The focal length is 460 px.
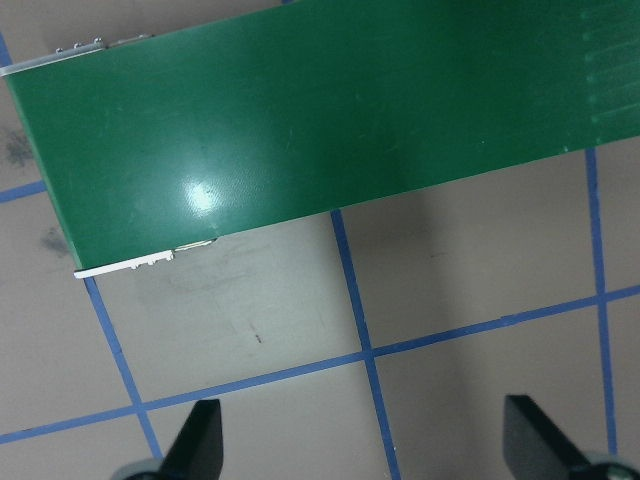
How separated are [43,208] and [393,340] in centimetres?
35.4

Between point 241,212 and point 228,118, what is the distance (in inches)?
2.79

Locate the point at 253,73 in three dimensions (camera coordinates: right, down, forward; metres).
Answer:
(-0.051, -0.120, 0.335)

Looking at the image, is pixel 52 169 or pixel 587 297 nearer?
pixel 52 169

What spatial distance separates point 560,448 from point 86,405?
0.484 meters

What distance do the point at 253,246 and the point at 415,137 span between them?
18.2 cm

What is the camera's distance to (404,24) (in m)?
0.332

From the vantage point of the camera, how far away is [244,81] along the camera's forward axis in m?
0.337

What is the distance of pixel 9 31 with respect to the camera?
38.4 cm

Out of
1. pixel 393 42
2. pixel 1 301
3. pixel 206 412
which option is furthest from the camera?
pixel 1 301

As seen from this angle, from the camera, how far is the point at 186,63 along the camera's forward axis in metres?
0.331

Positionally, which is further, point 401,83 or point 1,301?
point 1,301

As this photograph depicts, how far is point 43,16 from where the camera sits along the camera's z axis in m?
0.382

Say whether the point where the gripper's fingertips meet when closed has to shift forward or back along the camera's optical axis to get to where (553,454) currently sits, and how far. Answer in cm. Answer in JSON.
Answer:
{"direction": "back", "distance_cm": 4.7}

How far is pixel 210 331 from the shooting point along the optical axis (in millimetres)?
458

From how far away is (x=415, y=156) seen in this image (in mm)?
354

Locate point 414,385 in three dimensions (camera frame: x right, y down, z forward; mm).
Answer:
(94, 152, 481)

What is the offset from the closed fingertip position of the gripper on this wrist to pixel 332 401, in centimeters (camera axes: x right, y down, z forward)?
(-0.3, 11.1, 32.2)

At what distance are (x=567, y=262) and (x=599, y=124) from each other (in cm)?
15.3

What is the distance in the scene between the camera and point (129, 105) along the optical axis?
337 mm

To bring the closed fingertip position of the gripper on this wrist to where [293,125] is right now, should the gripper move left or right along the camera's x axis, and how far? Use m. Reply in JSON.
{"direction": "left", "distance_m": 0.035}

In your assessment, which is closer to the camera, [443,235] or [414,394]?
[443,235]

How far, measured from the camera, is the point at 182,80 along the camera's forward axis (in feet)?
1.097

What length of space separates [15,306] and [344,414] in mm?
343

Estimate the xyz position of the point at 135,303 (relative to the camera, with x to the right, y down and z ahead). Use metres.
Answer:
(-0.183, 0.062, 0.447)

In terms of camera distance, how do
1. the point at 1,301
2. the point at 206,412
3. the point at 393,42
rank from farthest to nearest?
the point at 1,301, the point at 393,42, the point at 206,412

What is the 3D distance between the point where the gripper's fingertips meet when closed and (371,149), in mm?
231
